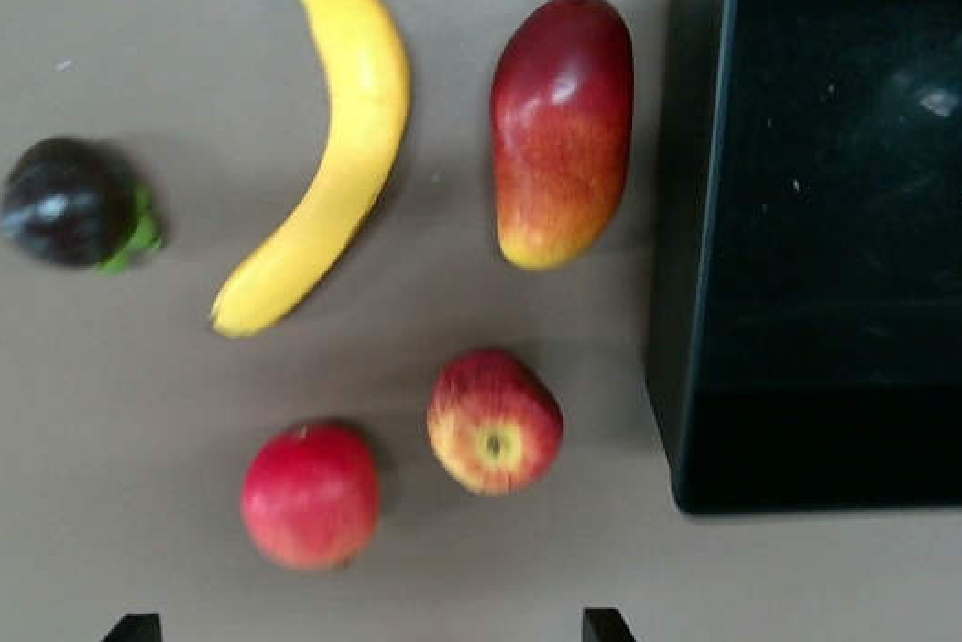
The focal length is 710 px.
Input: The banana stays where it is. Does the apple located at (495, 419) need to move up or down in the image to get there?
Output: up
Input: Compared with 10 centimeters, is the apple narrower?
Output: yep
